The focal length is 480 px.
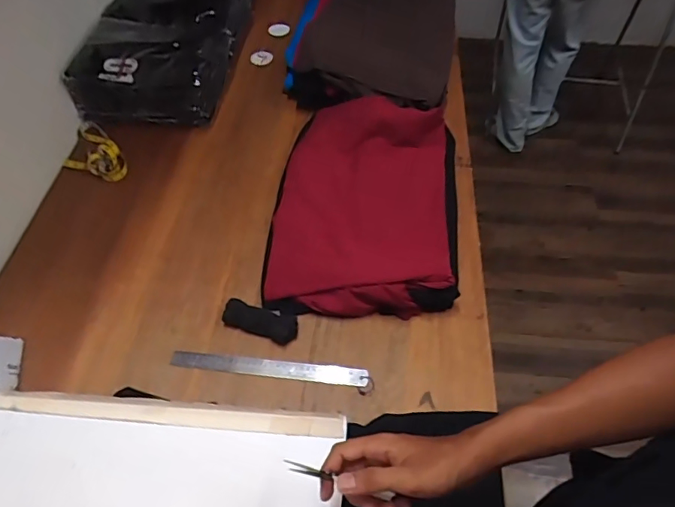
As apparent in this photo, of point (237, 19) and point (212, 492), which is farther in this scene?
point (237, 19)

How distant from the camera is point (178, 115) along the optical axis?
44.01 inches

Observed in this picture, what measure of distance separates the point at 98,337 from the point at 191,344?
16.8cm

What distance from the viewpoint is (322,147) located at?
105.2 centimetres

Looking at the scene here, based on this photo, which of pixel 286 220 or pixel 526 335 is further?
pixel 526 335

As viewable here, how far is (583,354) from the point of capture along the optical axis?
65.35 inches

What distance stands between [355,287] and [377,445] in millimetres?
378

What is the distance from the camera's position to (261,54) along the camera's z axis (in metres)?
1.303

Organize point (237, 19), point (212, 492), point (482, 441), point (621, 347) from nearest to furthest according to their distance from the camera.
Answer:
point (482, 441) < point (212, 492) < point (237, 19) < point (621, 347)

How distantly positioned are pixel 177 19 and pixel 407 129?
63.5 cm

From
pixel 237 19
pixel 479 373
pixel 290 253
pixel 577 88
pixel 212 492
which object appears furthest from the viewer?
pixel 577 88

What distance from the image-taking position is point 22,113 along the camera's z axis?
1112mm

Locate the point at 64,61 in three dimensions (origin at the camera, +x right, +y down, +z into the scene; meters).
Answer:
(-0.604, -0.424, 1.110)

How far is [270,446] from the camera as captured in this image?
1.839 ft

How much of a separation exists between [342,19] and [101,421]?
1.012 meters

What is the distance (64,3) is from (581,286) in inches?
72.48

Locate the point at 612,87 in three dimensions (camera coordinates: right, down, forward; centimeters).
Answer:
(138.2, -83.0, 242.3)

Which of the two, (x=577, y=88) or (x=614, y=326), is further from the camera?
(x=577, y=88)

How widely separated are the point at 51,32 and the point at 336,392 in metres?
0.965

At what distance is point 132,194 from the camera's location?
104.7cm

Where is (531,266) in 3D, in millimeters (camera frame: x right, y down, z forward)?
(765, 54, 1889)

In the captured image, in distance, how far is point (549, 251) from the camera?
1956mm

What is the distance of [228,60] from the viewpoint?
4.069 ft
